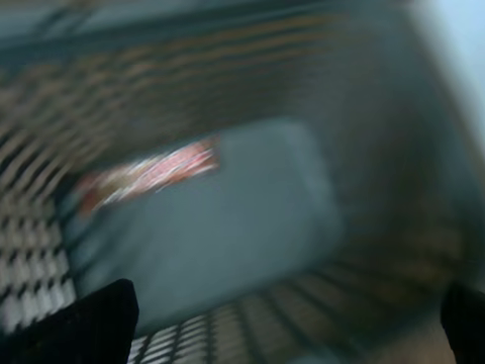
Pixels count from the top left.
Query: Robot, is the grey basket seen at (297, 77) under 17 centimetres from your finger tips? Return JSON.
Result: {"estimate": false}
